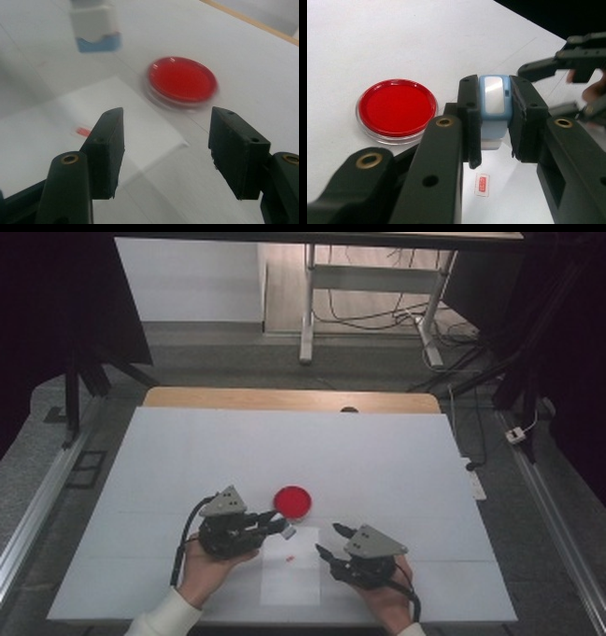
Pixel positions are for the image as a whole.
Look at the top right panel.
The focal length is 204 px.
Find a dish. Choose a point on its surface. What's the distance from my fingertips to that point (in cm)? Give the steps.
Where the fingertips would meet: pixel (487, 103), depth ≈ 10.8 cm
Dish: pixel (396, 108), depth ≈ 20.8 cm
Forward = object depth - fingertip depth = 20.8 - 10.8 = 10.0 cm
Right of the fingertips ≈ -9.0 cm
Down from the fingertips ≈ 0.1 cm
Straight-line distance = sqrt(forward^2 + right^2 + down^2) = sqrt(10.0^2 + (-9.0)^2 + 0.1^2) = 13.5 cm
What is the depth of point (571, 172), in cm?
5.9
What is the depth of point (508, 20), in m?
0.443
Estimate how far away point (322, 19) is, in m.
0.284
